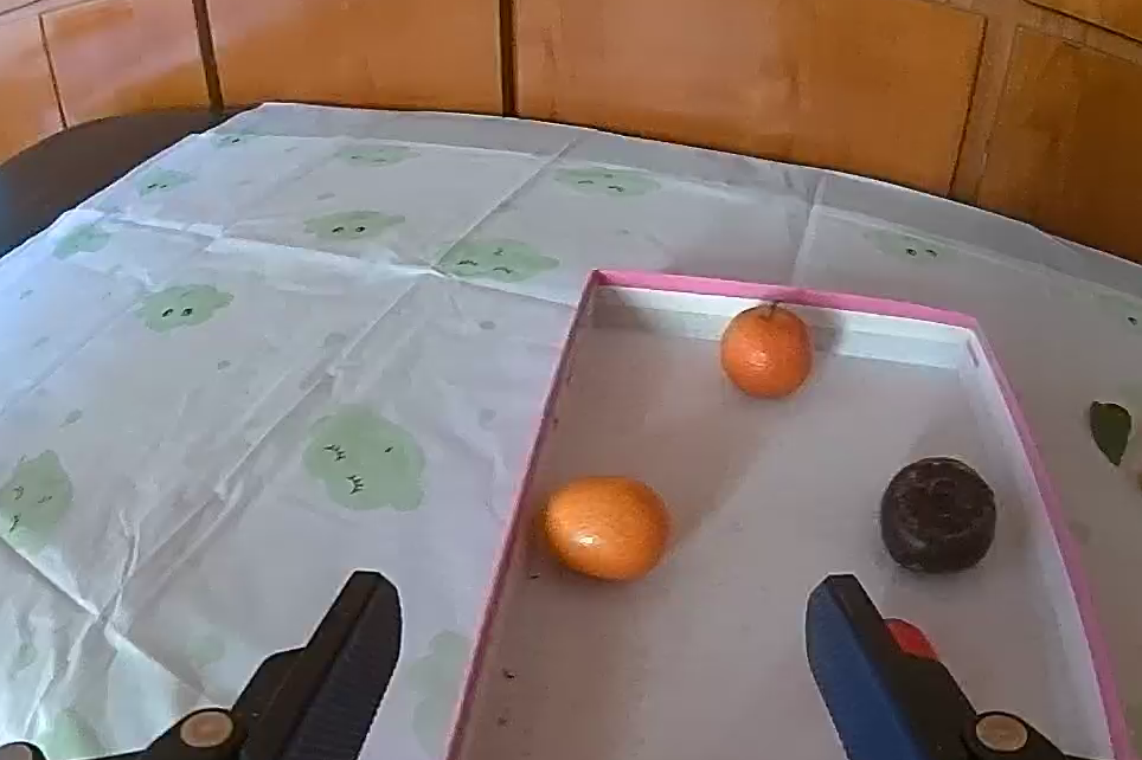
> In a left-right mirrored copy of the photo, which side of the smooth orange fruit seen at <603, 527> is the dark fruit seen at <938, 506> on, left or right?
left
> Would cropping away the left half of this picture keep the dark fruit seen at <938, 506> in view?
yes
